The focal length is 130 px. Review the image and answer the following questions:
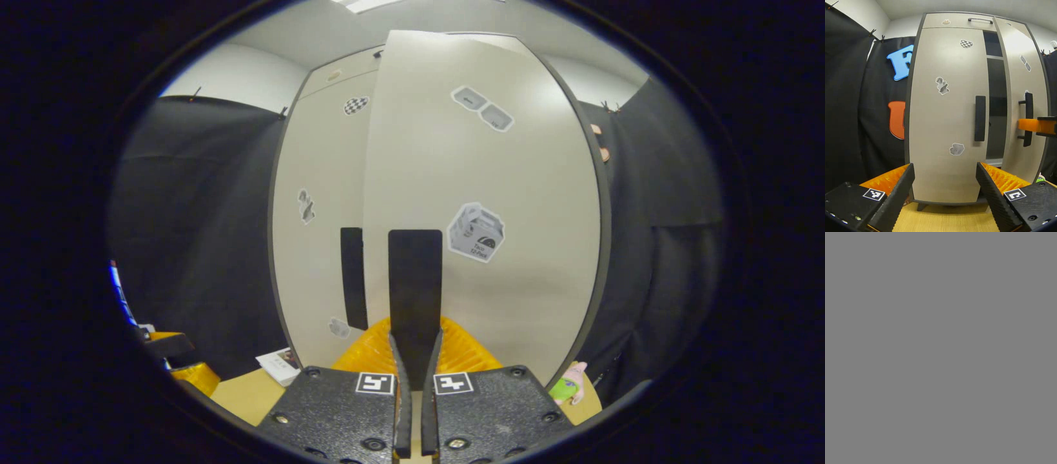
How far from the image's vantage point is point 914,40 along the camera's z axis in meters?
0.784

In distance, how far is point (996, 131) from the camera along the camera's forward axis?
617 millimetres

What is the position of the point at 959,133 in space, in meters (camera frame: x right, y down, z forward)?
(0.054, 0.059, 0.362)

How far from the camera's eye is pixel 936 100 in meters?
0.363

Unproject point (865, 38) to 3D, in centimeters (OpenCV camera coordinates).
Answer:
(-60.4, -66.7, 65.1)

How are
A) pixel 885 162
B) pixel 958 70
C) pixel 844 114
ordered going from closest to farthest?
pixel 958 70
pixel 844 114
pixel 885 162

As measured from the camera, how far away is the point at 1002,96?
605 millimetres

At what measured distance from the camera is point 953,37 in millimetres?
362

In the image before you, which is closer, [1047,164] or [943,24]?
[943,24]

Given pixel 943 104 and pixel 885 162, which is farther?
pixel 885 162

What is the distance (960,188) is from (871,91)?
0.821 meters

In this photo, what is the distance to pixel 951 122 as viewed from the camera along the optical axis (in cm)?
36.2

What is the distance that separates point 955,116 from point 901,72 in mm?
611

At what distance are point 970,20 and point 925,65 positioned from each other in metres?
0.316

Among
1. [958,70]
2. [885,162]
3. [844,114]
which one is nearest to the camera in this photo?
[958,70]

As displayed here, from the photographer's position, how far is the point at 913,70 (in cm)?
36.3

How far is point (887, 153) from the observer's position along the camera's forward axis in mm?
756

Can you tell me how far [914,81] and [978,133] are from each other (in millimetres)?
259

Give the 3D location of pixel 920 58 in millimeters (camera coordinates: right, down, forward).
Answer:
(-69, -210, 363)

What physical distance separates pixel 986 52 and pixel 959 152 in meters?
0.531

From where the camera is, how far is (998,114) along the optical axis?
2.022ft

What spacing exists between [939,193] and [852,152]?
2.091ft

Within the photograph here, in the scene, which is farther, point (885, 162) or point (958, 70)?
point (885, 162)
